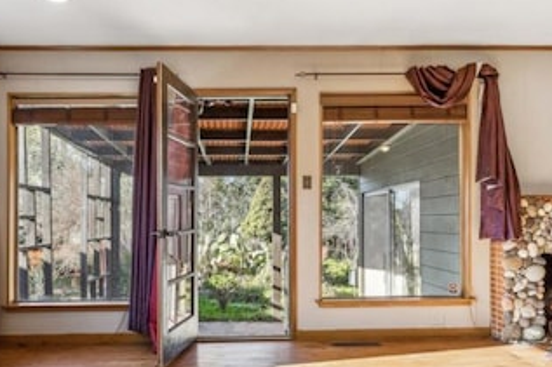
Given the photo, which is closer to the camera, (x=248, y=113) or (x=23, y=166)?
(x=23, y=166)

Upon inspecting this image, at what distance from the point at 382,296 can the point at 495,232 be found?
105cm

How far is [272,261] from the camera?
21.4 feet

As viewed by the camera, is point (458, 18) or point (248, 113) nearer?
point (458, 18)

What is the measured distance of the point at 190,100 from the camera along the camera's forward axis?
4.19 m

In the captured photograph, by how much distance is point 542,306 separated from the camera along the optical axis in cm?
421

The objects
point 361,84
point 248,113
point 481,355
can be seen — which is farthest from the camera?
point 248,113

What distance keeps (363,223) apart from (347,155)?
77 cm

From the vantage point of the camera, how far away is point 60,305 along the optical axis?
162 inches

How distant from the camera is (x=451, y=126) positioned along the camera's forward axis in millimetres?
4596

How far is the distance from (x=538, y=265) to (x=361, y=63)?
7.25 feet

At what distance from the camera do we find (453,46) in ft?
14.5

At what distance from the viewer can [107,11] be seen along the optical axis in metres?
3.58

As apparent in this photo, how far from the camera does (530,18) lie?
12.7 ft

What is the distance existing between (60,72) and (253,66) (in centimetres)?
162

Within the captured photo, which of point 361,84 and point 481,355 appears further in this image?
point 361,84

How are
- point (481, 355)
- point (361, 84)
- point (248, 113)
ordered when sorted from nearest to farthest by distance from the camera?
1. point (481, 355)
2. point (361, 84)
3. point (248, 113)

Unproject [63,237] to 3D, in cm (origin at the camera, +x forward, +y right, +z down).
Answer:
(425, -182, 47)

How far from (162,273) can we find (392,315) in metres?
2.02

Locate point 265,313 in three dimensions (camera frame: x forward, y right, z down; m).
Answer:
(7.12, -0.16, 1.87)

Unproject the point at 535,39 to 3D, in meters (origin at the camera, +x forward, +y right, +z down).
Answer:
(4.29, 2.07, -1.14)

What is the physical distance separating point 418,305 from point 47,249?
3187mm

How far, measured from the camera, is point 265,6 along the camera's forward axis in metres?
3.55
